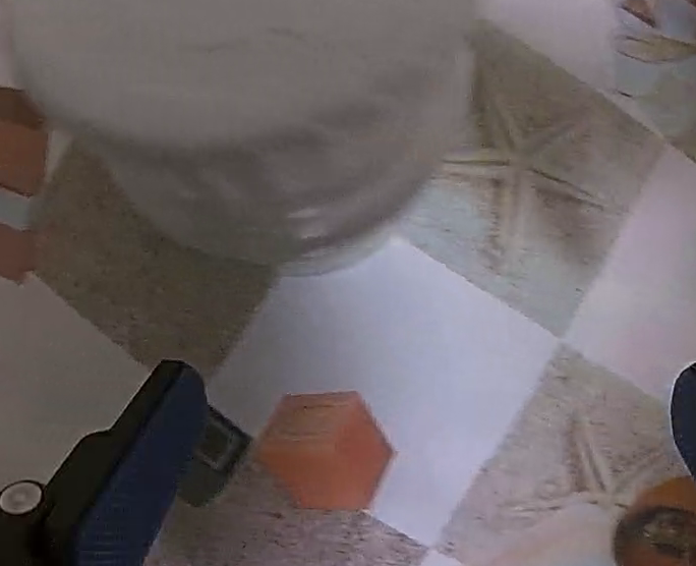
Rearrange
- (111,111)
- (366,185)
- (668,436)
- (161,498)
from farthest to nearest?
(668,436) → (161,498) → (366,185) → (111,111)

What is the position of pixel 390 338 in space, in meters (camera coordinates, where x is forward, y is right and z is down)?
(0.149, 0.010, 0.013)

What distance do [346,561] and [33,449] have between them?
0.282 ft

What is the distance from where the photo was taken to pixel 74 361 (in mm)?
149

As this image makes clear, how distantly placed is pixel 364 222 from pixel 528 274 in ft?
0.236

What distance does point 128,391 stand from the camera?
14.9cm

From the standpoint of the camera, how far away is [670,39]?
15.1cm

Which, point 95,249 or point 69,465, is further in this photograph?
point 95,249

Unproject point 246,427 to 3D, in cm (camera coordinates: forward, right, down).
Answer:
(14.8, -2.5, 3.5)

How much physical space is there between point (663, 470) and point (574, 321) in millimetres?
50

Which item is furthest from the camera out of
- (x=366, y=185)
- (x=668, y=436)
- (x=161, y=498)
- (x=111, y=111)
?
(x=668, y=436)

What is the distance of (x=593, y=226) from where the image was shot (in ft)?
0.489

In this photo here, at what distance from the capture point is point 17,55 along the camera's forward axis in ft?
0.161

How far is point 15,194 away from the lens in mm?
151

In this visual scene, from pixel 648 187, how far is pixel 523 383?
6.1 cm

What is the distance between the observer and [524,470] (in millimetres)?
147

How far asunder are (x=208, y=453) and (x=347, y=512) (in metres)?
0.037

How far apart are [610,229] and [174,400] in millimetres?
112

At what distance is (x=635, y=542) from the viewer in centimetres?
14.5

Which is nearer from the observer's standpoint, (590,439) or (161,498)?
(161,498)

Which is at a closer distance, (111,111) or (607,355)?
(111,111)

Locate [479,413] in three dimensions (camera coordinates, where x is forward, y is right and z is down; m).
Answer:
(0.148, 0.031, 0.032)

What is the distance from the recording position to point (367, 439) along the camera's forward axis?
14.8cm
